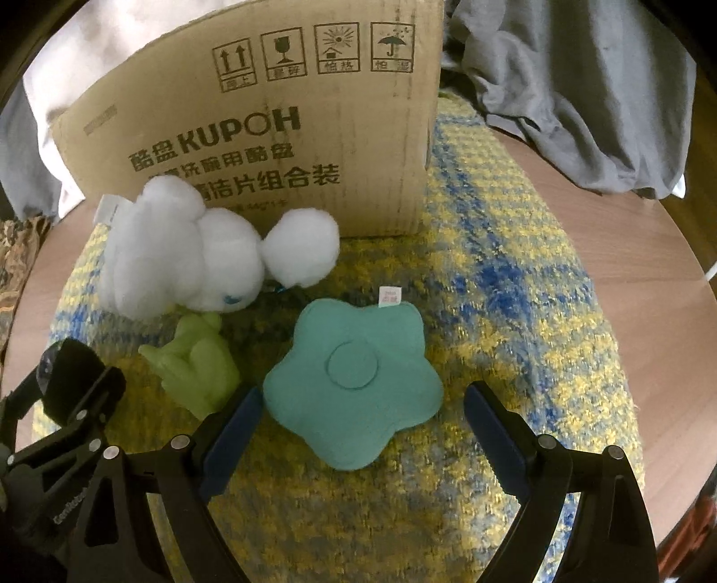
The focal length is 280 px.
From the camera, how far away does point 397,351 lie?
0.118m

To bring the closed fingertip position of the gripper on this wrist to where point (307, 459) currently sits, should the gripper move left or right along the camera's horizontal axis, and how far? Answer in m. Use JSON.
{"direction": "left", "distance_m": 0.027}

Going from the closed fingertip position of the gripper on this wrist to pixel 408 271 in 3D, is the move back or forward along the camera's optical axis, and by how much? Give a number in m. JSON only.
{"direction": "forward", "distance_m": 0.037}

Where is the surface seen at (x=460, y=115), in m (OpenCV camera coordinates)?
(0.136, -0.272, 0.304)

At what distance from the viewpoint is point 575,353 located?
134 mm

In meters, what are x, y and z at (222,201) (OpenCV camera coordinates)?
(-0.083, -0.063, 0.138)

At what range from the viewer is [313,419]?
0.104 metres

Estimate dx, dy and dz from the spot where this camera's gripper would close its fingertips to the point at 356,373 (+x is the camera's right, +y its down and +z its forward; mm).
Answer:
(-4, -10, -17)

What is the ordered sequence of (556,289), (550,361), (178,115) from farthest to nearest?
1. (556,289)
2. (550,361)
3. (178,115)

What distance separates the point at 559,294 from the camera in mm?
155

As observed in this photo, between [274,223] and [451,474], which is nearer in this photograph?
[451,474]

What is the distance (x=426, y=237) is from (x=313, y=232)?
0.090 m

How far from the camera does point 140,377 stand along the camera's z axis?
13.2 centimetres

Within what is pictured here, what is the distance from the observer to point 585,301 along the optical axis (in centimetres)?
15.2

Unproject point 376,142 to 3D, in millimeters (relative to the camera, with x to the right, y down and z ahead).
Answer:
(6, -79, 114)

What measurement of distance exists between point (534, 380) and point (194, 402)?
16.8 centimetres

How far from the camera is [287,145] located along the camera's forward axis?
11.3cm

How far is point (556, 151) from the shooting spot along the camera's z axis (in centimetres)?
24.6

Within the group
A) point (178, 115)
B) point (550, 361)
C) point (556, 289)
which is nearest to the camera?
point (178, 115)

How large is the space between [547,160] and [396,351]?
0.345 meters

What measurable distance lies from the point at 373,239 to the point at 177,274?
4.86 inches

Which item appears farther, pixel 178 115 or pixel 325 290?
pixel 325 290

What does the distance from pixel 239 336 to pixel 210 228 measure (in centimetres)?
6.6

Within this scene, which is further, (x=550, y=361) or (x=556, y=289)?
(x=556, y=289)

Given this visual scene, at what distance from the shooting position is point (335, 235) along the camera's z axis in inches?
4.81

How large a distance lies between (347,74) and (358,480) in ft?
0.578

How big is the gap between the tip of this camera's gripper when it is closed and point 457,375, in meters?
0.047
